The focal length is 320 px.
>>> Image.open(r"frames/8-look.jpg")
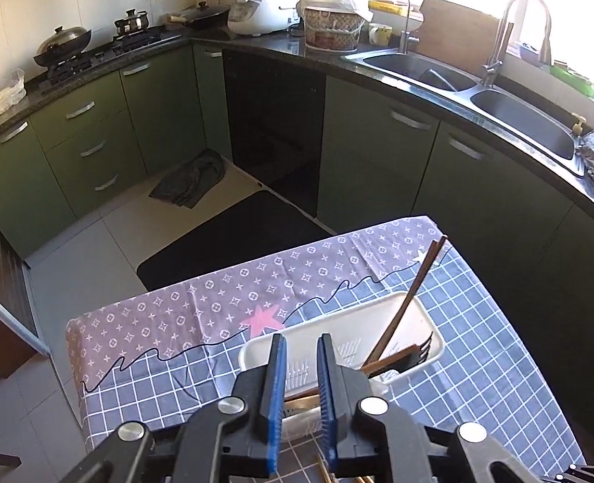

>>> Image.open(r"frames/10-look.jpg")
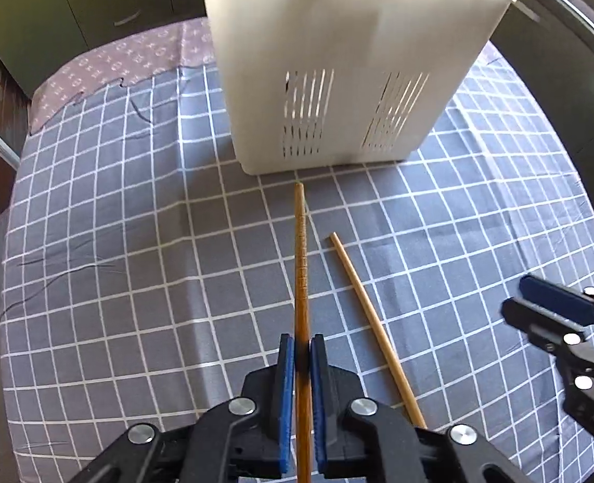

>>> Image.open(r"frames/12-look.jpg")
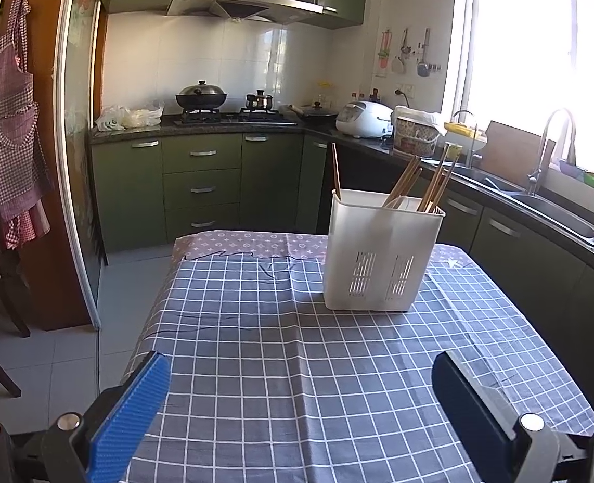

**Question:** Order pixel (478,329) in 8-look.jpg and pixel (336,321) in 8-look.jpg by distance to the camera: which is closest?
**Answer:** pixel (336,321) in 8-look.jpg

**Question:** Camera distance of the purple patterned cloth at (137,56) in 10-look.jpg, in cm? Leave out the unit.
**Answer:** 27.9

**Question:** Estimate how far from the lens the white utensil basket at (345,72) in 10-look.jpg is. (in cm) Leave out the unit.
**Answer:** 14.1

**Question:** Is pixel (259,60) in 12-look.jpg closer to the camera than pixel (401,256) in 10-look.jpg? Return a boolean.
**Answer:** False

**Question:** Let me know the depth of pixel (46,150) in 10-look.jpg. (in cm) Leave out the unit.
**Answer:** 23.3

